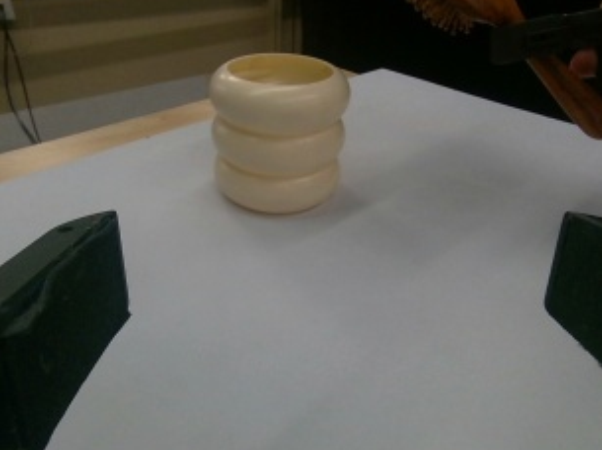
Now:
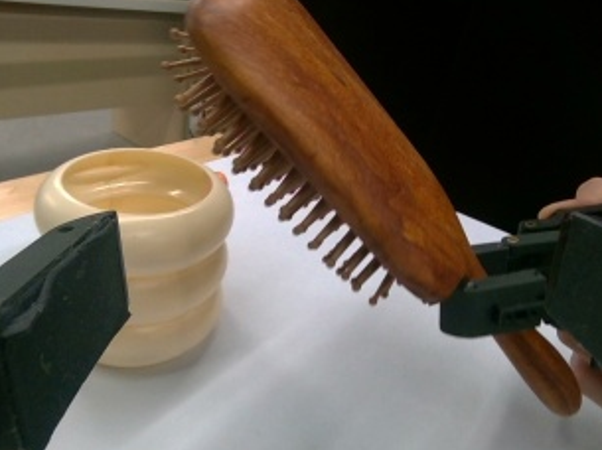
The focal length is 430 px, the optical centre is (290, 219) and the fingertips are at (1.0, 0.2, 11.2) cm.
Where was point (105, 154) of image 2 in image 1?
[247, 60]
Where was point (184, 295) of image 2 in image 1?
[313, 154]
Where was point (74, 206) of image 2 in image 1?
[238, 86]
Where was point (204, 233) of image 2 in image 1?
[329, 104]
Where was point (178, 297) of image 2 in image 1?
[308, 157]
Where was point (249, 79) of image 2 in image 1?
out of view
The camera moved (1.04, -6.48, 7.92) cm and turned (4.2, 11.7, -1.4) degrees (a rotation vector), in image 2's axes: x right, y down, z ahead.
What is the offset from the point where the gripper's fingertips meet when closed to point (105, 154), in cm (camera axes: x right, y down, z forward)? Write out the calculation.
Same point in image 1: (247, 60)
Lens distortion: small
Corrected for the turn = (247, 60) rotated by (-4.2, -11.7, 1.4) degrees = (161, 87)
Disparity in y = 87 - 154 = -67 px
Pixels from centre = 87 - 219 = -132 px
Depth = (focal length * move down - pixels from centre * move ahead) / disparity = (430 * (-6.48) - (-132) * 7.92) / (-67) = (-2786.4 - (-1045.44)) / (-67) = -1740.96 / (-67) = 26.0 cm
Right of the camera = (x - centre x) * depth / focal length = (105 - 290) * 26.0 / 430 = -11.2 cm
Down from the camera = (y - centre y) * depth / focal length = (154 - 219) * 26.0 / 430 = -3.9 cm
From the fingertips = (right, down, depth) - fingertips = (-11.2, -3.9, 26.0) - (1.0, 0.2, 11.2) = (-12.2, -4.1, 14.8) cm
Between the fingers? no
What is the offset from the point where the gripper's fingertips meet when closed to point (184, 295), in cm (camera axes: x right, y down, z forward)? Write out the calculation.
Same point in image 1: (313, 154)
Lens distortion: small
Corrected for the turn = (313, 154) rotated by (-4.2, -11.7, 1.4) degrees = (226, 185)
Disparity in y = 185 - 295 = -110 px
Pixels from centre = 185 - 219 = -34 px
Depth = (focal length * move down - pixels from centre * move ahead) / disparity = (430 * (-6.48) - (-34) * 7.92) / (-110) = (-2786.4 - (-269.28)) / (-110) = -2517.12 / (-110) = 22.9 cm
Right of the camera = (x - centre x) * depth / focal length = (184 - 290) * 22.9 / 430 = -5.6 cm
Down from the camera = (y - centre y) * depth / focal length = (295 - 219) * 22.9 / 430 = 4.0 cm
From the fingertips = (right, down, depth) - fingertips = (-5.6, 4.0, 22.9) - (1.0, 0.2, 11.2) = (-6.6, 3.8, 11.7) cm
Between the fingers? no
